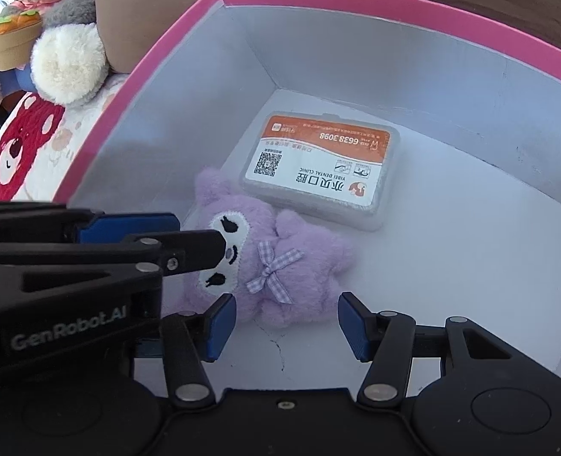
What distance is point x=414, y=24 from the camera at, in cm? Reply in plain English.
Relative to the camera, point x=414, y=24 sits at a depth of 11.1 centimetres.
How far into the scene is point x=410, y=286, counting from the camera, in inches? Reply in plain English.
Point x=410, y=286 lies at roughly 6.8 inches from the camera.
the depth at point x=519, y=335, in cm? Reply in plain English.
In this image, the depth of point x=519, y=335 is roughly 13.8 centimetres.
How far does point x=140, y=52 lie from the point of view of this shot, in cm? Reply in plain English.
The range from the camera to point x=140, y=52 is 29.5 centimetres.
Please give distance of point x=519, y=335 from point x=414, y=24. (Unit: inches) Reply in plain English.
Measured point to point, point x=519, y=335 and point x=414, y=24 are 6.9 inches apart.
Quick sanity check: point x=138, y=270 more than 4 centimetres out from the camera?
yes
